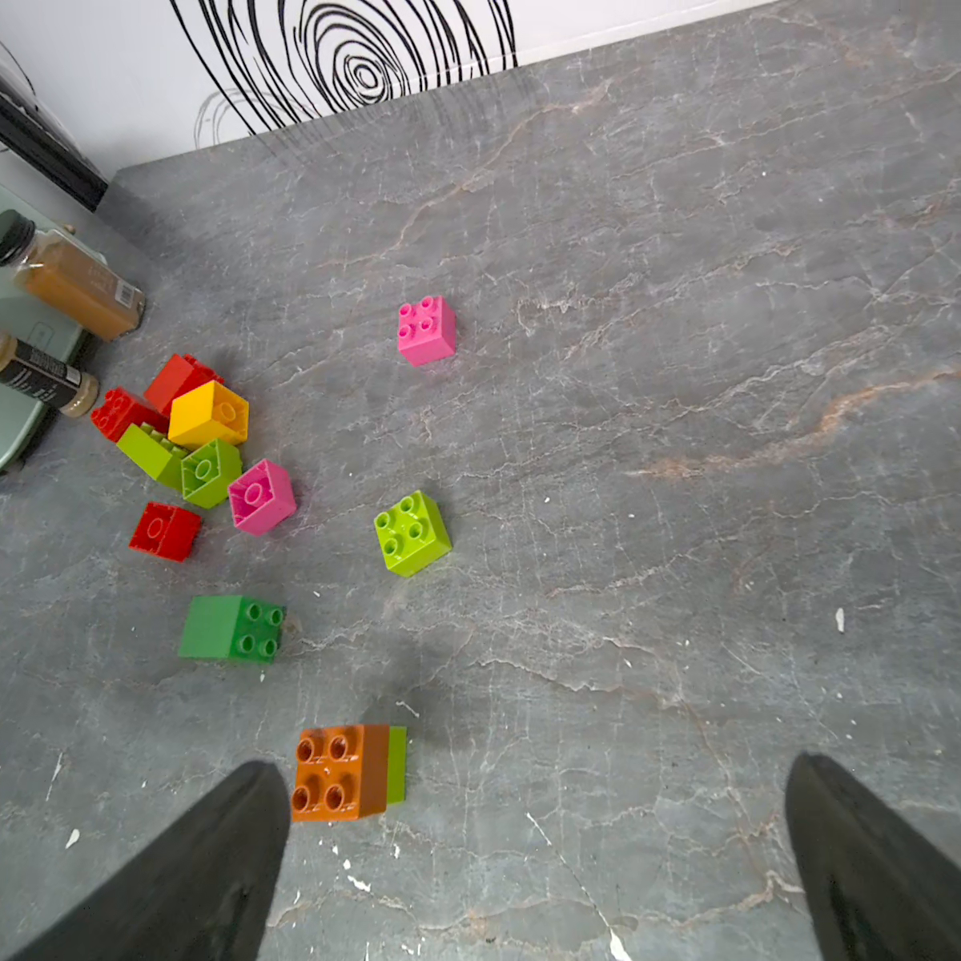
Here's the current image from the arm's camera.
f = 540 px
1. In a NumPy image array indexed as img[row, col] with row 0 at the top, is the row index of the pink brick located at 425,331 smaller than that of the orange brick located at 339,755?
[1] no
[2] yes
2
2. If the pink brick located at 425,331 slid a bit leftward in the camera's view, would the room between it and the gripper become smaller or larger?
[1] larger
[2] smaller
1
